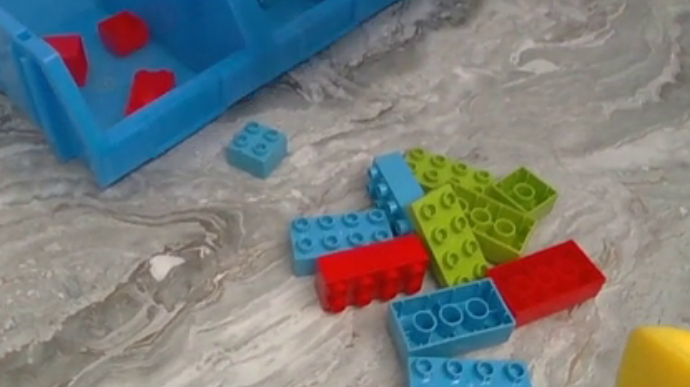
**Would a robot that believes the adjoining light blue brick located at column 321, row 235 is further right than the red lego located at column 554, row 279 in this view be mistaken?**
Yes.

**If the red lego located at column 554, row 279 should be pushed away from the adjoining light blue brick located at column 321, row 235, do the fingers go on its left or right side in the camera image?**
Left.

